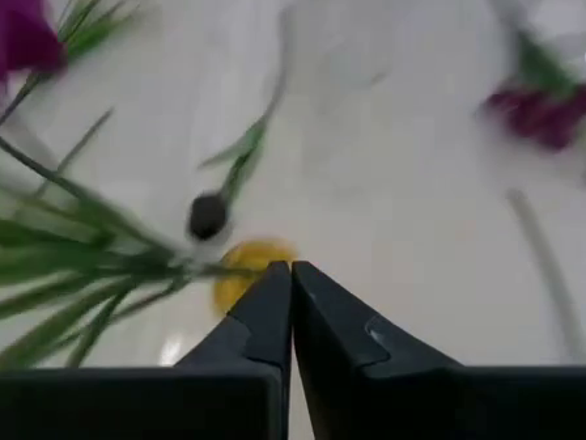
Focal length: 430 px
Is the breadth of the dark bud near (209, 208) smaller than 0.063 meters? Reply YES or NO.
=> YES.
